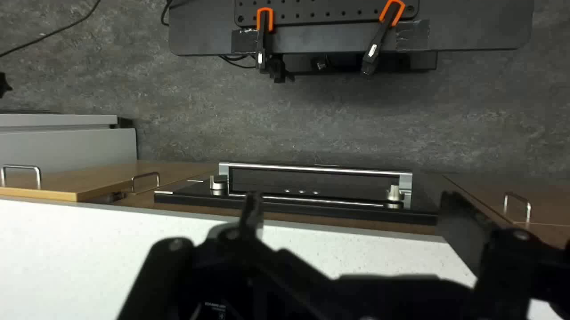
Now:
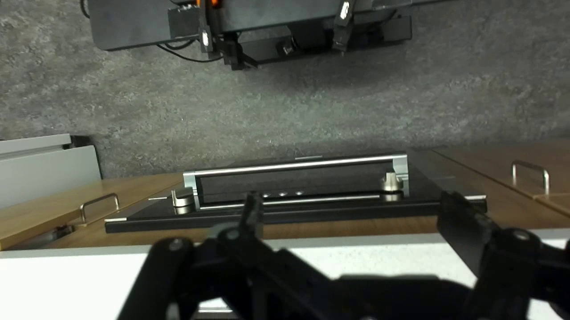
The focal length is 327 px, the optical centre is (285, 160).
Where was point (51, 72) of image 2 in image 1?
[108, 58]
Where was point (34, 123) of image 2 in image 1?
[86, 101]
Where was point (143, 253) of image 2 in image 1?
[191, 218]
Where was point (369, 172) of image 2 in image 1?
[378, 183]
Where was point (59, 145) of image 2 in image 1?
[107, 124]
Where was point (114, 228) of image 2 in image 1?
[161, 199]
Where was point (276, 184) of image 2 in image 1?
[296, 183]
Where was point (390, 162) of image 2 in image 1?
[397, 177]
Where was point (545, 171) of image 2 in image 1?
[528, 203]
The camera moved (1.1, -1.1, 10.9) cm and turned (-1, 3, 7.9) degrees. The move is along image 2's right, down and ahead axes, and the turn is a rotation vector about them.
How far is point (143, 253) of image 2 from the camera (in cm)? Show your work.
Match in image 1: (191, 218)
Lens distortion: small
Corrected for the turn = (191, 218) rotated by (1, -3, -7.9) degrees = (181, 227)
Parallax in x = 181 - 143 = 38 px
Pixels from centre = 181 - 285 = -104 px
Depth = (focal length * move right - pixels from centre * move ahead) / parallax = (327 * 1.1 - (-104) * 10.9) / 38 = (359.7 - (-1133.6)) / 38 = 1493.3 / 38 = 39.3 cm
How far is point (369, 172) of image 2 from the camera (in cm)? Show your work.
Match in image 1: (378, 183)
Lens distortion: small
Corrected for the turn = (378, 183) rotated by (1, -3, -7.9) degrees = (362, 165)
Parallax in x = 362 - 369 = -7 px, too small to triangulate
Depth by eye ≈ 63.3 cm
